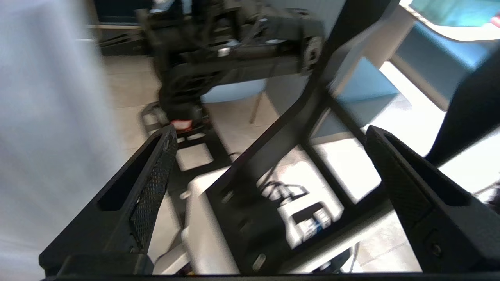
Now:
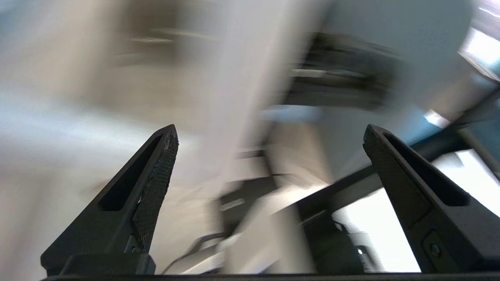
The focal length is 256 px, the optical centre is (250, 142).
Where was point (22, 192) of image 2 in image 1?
out of view
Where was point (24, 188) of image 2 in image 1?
out of view
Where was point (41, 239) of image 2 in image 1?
out of view
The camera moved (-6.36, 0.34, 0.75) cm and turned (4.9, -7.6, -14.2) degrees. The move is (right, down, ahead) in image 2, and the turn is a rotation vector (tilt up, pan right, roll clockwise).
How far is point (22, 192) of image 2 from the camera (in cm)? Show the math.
Same point in image 1: out of view, so can't triangulate
Depth: about 30.8 cm
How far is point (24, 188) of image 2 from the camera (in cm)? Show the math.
Same point in image 1: out of view, so can't triangulate
Depth: about 31.1 cm
